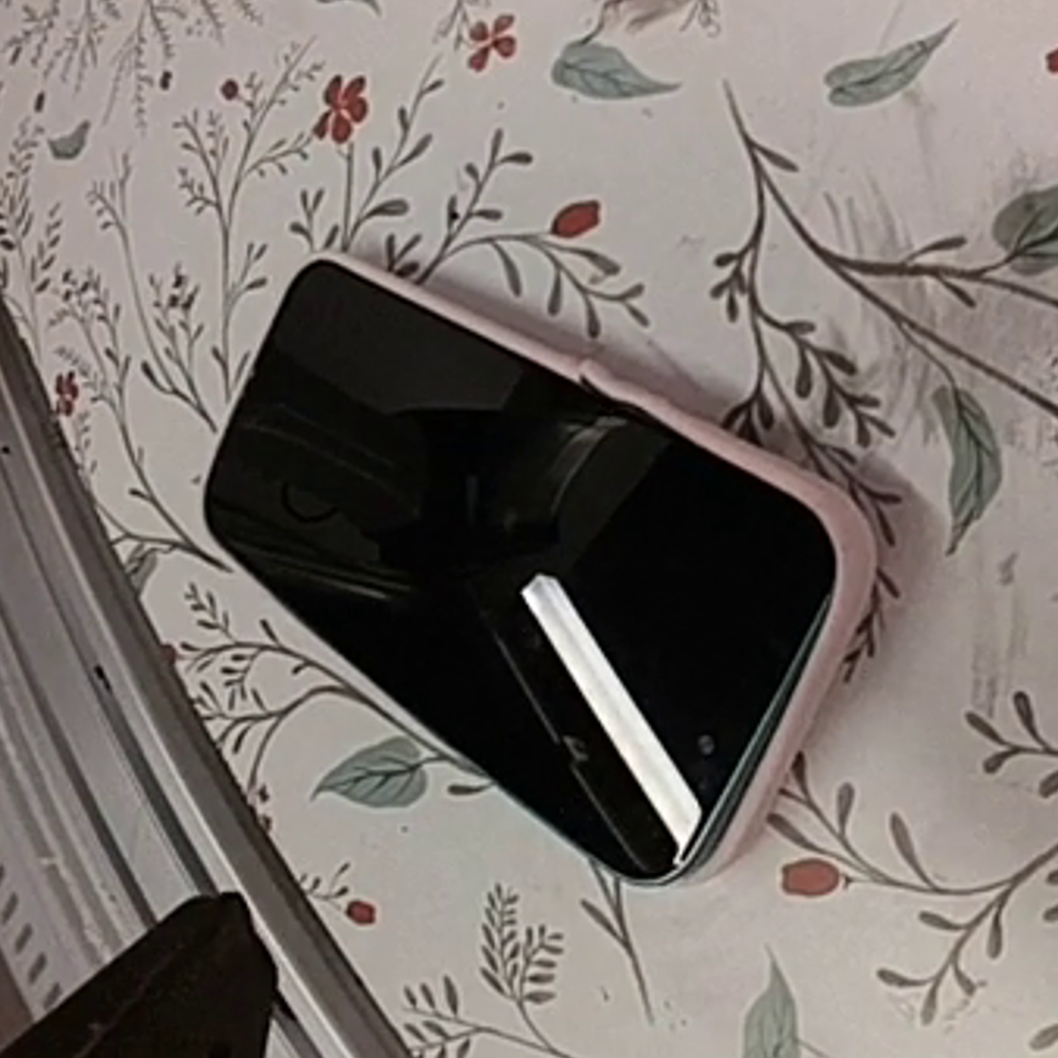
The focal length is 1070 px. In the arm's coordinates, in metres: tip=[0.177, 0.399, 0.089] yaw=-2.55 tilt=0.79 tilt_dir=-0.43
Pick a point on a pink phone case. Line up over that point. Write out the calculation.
Pink phone case: pixel (824, 499)
Going straight down, the gripper lands at: (900, 818)
Error right in the image ≈ -0.005 m
Error up in the image ≈ 0.053 m
Image right, in the arm's axes = (cos(yaw), sin(yaw)) = (cos(-2.55), sin(-2.55)) = (-0.830, -0.558)
Image up, in the arm's axes = (-sin(yaw), cos(yaw)) = (0.558, -0.830)
Move = error right · image right + error up · image up = -0.005 · (-0.830, -0.558) + 0.053 · (0.558, -0.830) = (0.034, -0.041) m
New position = tip + move = (0.177, 0.399) + (0.034, -0.041) = (0.211, 0.358) m
Distance to move = √(0.034² + (-0.041)²) = 0.053 m
Lined up to begin with (within 0.02 m)? 0.053 ≥ 0.02, so no
